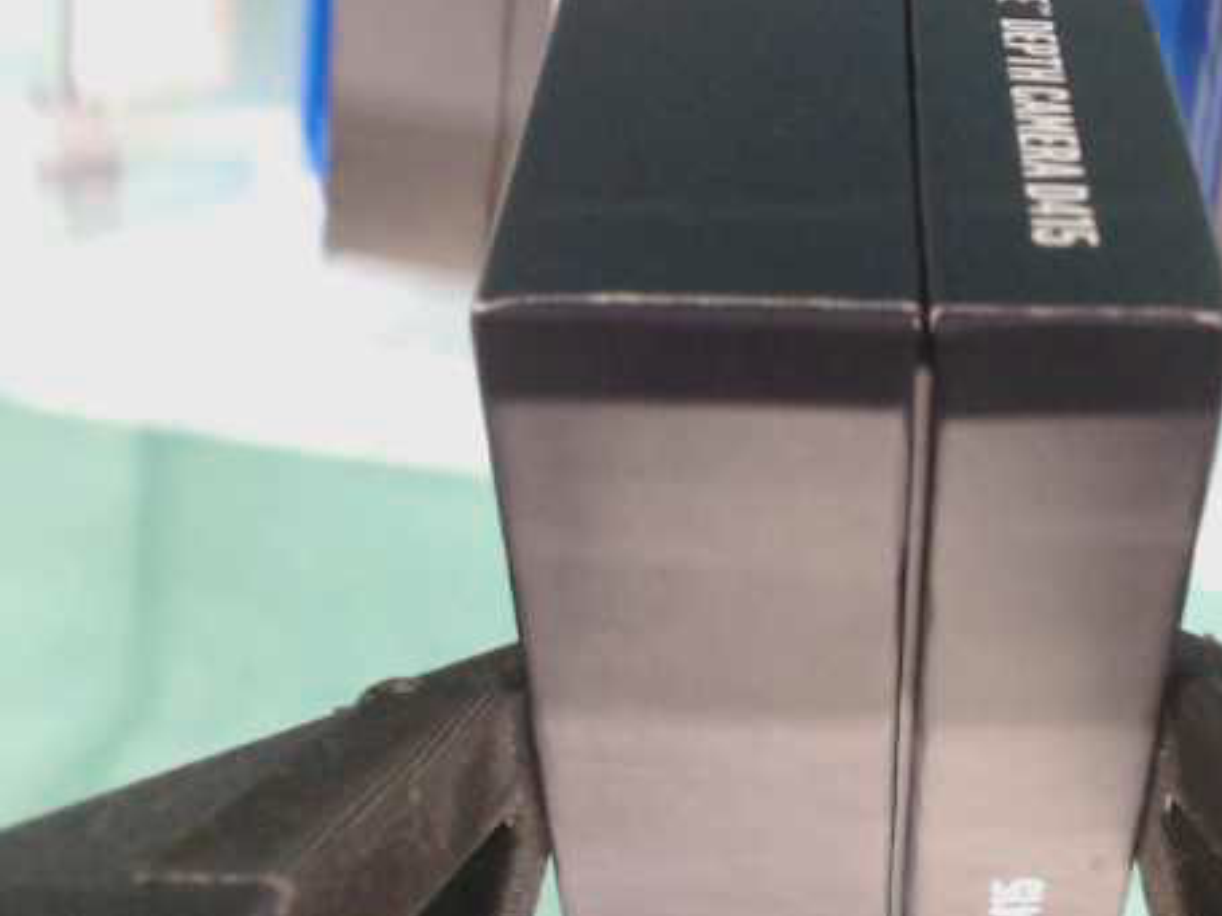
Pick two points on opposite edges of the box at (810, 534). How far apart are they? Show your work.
True span ~ 4.5 cm
Edges: (503, 534), (1196, 534)
Span in the image = 1196 - 503 = 693 px
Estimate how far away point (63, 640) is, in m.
0.475
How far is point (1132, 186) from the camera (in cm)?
11.5
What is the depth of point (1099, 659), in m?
0.123
